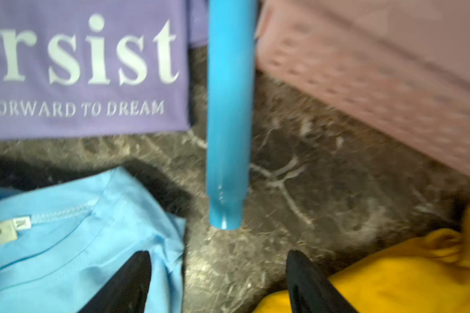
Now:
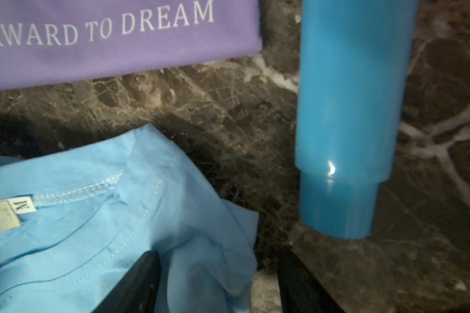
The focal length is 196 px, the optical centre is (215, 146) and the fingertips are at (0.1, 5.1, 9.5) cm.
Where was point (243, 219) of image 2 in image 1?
[179, 224]
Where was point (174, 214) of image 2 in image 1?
[133, 224]
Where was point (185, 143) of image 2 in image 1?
[145, 178]
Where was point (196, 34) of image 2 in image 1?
[153, 118]
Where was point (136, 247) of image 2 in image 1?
[105, 248]
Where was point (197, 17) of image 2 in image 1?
[154, 109]
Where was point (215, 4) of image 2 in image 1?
[165, 103]
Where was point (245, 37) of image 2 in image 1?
[180, 122]
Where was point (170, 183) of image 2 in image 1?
[131, 204]
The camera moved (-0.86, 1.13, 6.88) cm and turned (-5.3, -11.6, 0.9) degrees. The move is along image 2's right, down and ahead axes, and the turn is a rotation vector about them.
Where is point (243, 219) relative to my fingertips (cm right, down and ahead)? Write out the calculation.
Same point in image 1: (179, 224)
Lens distortion: small
Without the rotation = (179, 224) rotated by (5.3, 11.6, -0.9) degrees = (221, 203)
Shift in x = 221 - 243 = -22 px
Pixels from centre = 221 - 215 = 6 px
Depth = (focal length * move right - pixels from centre * move ahead) / shift = (196 * (-0.86) - 6 * 6.88) / (-22) = (-168.56 - 41.28) / (-22) = -209.84 / (-22) = 9.5 cm
Right of the camera ≈ 1.3 cm
Down from the camera ≈ 3.3 cm
From the fingertips = (right, down, depth) - fingertips = (1.3, 3.3, 9.5) - (0.1, 5.1, 9.5) = (1.2, -1.8, 0.0) cm
Would closing now pinch that exact spot? maybe
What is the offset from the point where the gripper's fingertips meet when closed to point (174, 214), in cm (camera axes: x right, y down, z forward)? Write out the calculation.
Same point in image 1: (133, 224)
Lens distortion: small, but non-square pixels can throw off triangulation
Estimated depth ≈ 9.1 cm
Right of the camera ≈ -1.9 cm
Down from the camera ≈ 2.9 cm
From the fingertips = (right, down, depth) - fingertips = (-1.9, 2.9, 9.1) - (0.1, 5.1, 9.5) = (-2.0, -2.2, -0.4) cm
Would closing now pinch that exact spot? no
